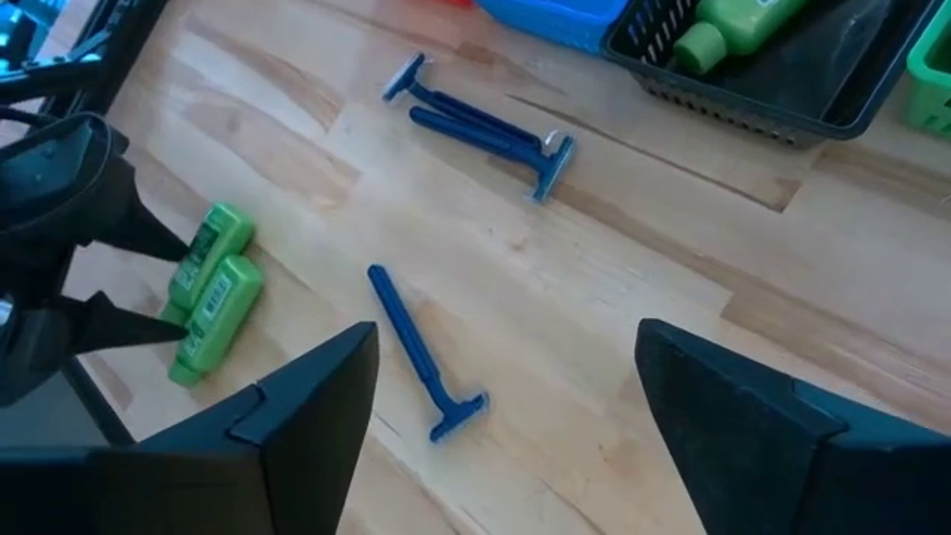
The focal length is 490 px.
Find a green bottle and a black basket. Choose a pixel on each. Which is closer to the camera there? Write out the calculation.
Green bottle: pixel (229, 296), depth ≈ 33.7 cm
Black basket: pixel (705, 97), depth ≈ 21.3 cm
Compare the depths: 21.3 < 33.7
Answer: black basket
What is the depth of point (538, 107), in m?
0.29
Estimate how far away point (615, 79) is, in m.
0.28
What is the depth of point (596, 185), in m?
0.27
